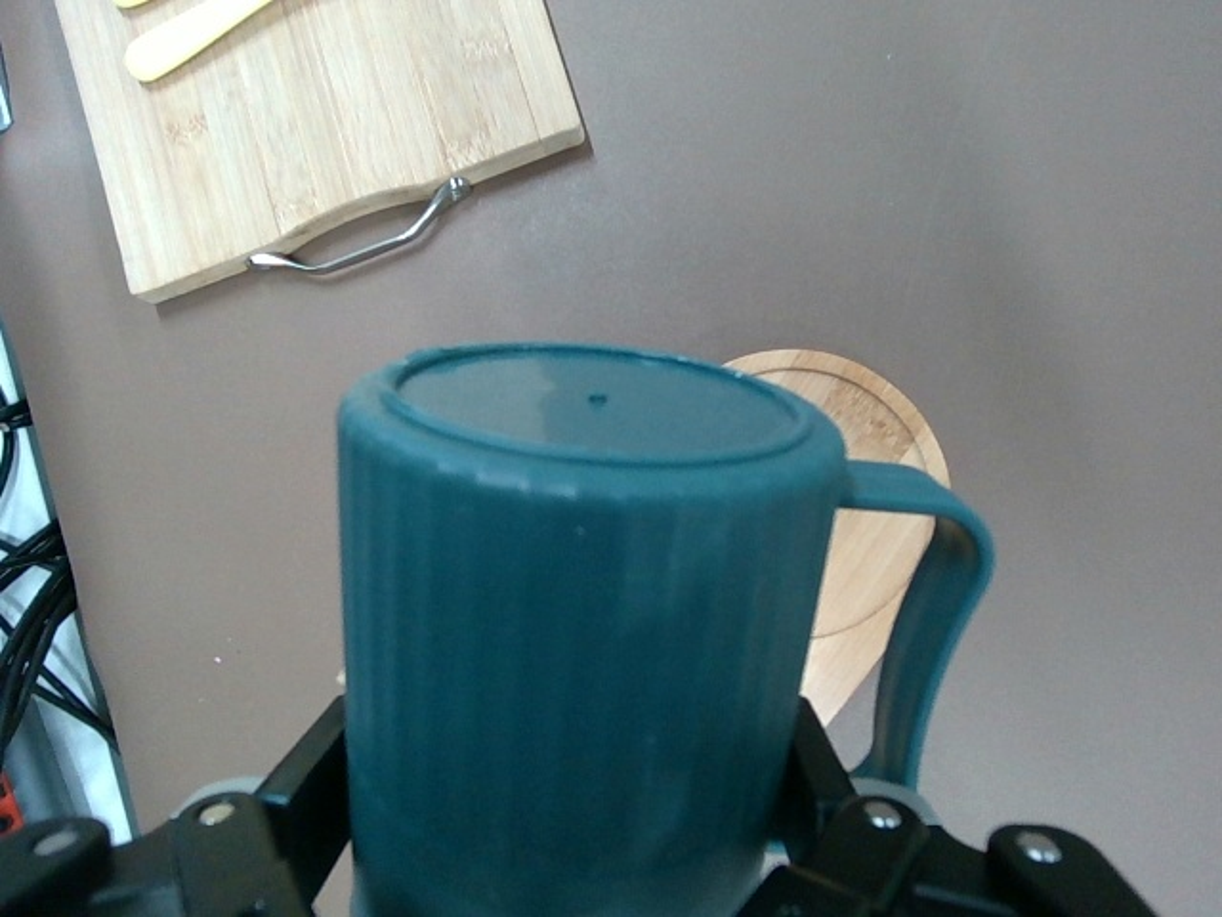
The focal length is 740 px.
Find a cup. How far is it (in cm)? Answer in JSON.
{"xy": [583, 530], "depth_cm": 8.9}
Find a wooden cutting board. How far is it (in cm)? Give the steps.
Location: (329, 113)
Endpoints: (96, 153), (553, 36)
Apparent span = sqrt((553 - 96)**2 + (153 - 36)**2) = 472 px
Actual span ~ 24.0 cm
Depth = focal length * actual span / apparent span = 740 * 24.0 / 472 = 37.6 cm
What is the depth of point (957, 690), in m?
0.328
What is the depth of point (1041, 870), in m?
0.094
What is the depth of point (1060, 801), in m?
0.320
